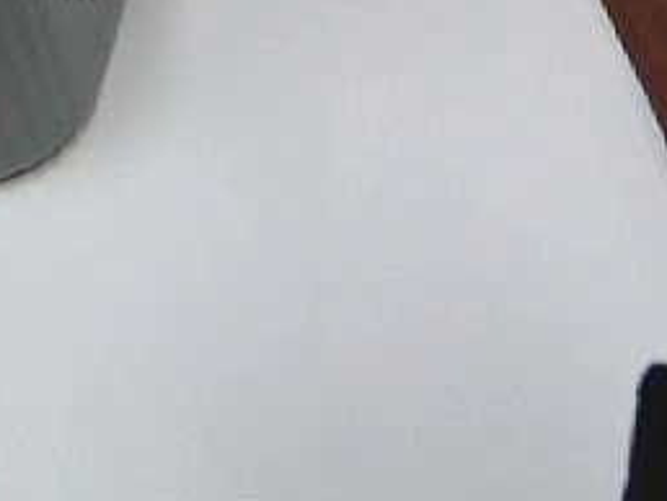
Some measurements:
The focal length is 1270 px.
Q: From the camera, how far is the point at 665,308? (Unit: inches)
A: I'd estimate 16.4 inches.
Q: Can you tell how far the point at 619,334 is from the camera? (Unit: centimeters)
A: Its depth is about 41.2 centimeters.
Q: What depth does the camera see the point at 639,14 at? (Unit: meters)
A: Roughly 0.486 meters.
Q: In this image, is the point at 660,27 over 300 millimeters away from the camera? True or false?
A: true
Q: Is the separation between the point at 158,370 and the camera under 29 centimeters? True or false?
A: false
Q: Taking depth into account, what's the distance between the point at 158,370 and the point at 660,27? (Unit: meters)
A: Looks like 0.227 meters.
